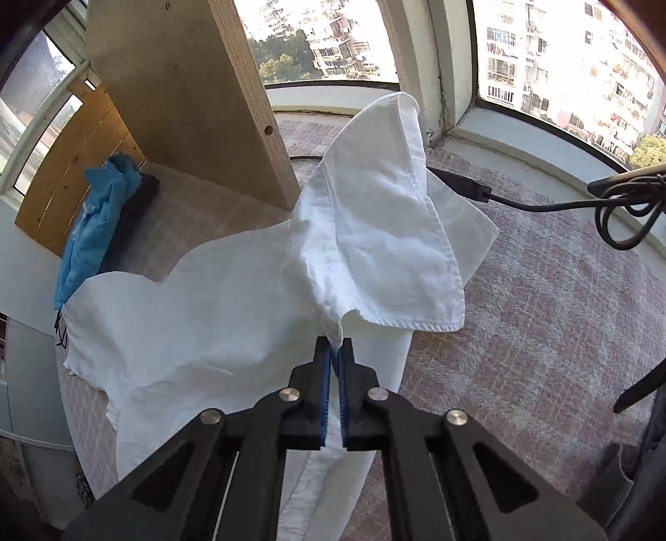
Operator: Say which is more distant from the camera: the collar at column 383, row 232 or the white shirt at column 207, row 316.
Robot: The white shirt
Operator: Pixel column 213, row 219 to the white shirt at column 207, row 316, how far?
Robot: 11.7 cm
Operator: What is the depth value of the wooden board at column 187, row 91?
Robot: 15.3 cm
Operator: From this vantage point, how far off is pixel column 164, row 110?
Robot: 20.4 cm
Operator: Is pixel column 394, row 202 nearer the camera than pixel column 164, row 360, or is it the reverse?
Robot: Pixel column 394, row 202
Operator: How far is it from the collar at column 383, row 232 over to the wooden board at column 187, row 91?
Robot: 20.8 cm
Operator: Depth estimate for pixel column 238, row 125, please.
Robot: 16.2 cm
